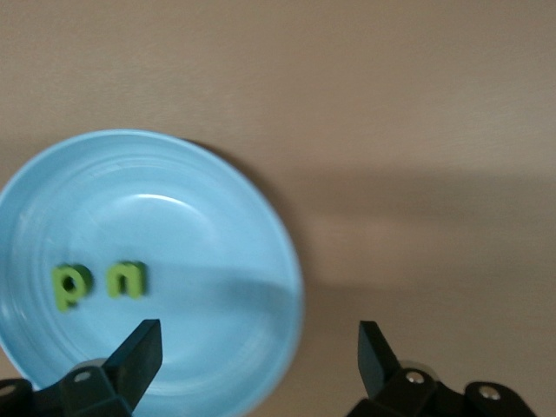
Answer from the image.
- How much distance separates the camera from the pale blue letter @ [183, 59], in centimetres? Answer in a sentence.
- I'd need a view that shows the pale blue letter, and this one doesn't.
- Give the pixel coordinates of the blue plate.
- [175, 218]
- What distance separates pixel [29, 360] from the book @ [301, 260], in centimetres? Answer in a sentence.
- I'd need a view that shows the book, and this one doesn't.
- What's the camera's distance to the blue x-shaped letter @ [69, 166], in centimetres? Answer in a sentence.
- I don't see a blue x-shaped letter.
